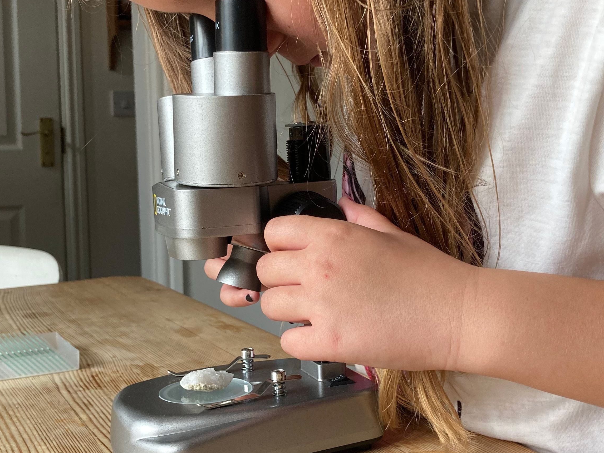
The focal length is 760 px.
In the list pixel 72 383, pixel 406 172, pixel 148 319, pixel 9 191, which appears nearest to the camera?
pixel 406 172

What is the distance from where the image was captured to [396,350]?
49 cm

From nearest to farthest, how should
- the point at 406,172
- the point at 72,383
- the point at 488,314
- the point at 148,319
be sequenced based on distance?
the point at 488,314, the point at 406,172, the point at 72,383, the point at 148,319

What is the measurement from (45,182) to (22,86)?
17.0 inches

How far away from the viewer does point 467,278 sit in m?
0.49

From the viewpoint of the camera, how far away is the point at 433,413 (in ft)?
1.88

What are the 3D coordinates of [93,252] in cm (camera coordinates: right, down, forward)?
(-100, 12, 362)

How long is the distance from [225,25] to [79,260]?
3.21 metres

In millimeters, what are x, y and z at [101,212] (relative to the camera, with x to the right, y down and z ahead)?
(-954, -66, 3603)

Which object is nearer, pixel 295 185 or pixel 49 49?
pixel 295 185

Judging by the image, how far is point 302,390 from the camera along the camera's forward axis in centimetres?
57

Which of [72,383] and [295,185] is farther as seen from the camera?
[72,383]

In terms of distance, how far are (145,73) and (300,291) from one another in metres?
2.33

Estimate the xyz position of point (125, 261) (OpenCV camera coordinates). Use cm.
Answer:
(-86, 17, 371)

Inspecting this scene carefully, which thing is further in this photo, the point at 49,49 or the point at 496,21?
the point at 49,49

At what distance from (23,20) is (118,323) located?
2.68m

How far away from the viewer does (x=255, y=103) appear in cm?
51

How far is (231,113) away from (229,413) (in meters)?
0.21

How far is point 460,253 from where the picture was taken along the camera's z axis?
59 centimetres

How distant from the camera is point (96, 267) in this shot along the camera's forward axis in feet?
11.9

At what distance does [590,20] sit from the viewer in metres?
0.52

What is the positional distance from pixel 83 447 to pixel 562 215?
0.40 meters

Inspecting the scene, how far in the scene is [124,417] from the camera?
0.53 m
